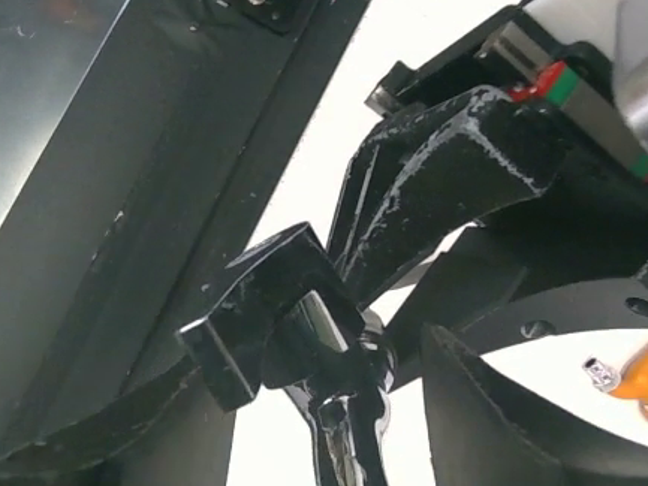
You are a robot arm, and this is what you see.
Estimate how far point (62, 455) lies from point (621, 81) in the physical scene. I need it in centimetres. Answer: Measured in 3D, the distance from point (621, 81) to point (62, 455) is 8.6 cm.
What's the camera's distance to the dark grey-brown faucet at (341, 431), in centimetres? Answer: The distance from the camera to the dark grey-brown faucet at (341, 431) is 12.7 cm.
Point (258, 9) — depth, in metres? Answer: Looking through the camera, point (258, 9) is about 0.472 m away.
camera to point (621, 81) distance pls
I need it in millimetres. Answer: In this image, the depth of point (621, 81) is roughly 74 mm.
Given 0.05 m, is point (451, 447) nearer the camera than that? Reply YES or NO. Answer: NO
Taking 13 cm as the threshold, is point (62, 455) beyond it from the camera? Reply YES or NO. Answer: NO
